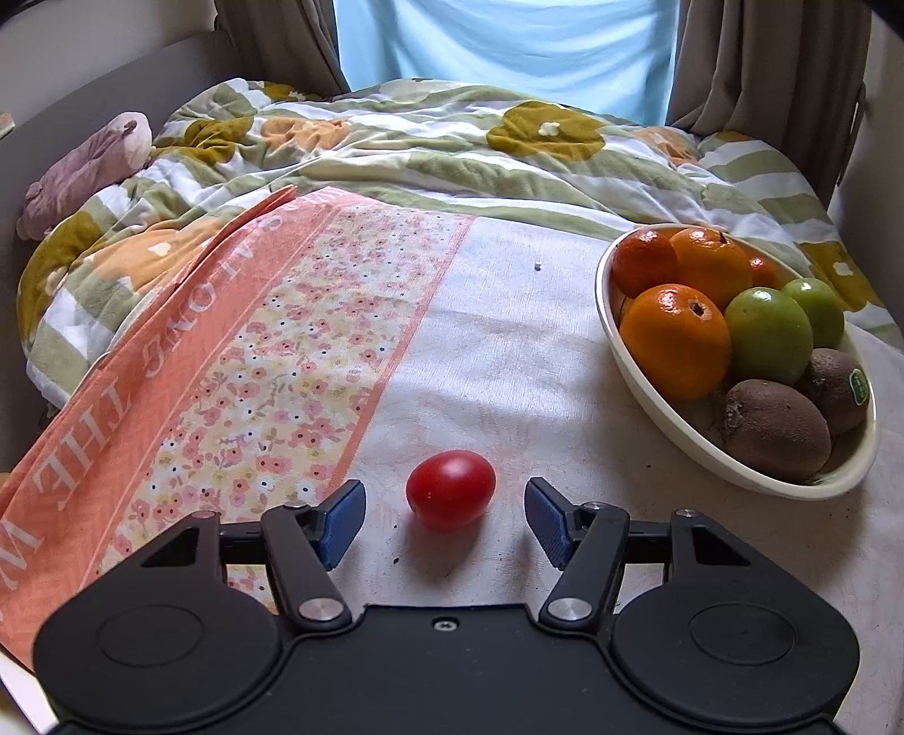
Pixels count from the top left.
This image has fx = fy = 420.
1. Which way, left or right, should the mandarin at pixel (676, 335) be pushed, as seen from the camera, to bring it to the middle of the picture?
left
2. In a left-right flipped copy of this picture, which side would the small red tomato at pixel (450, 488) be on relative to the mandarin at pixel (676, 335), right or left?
right
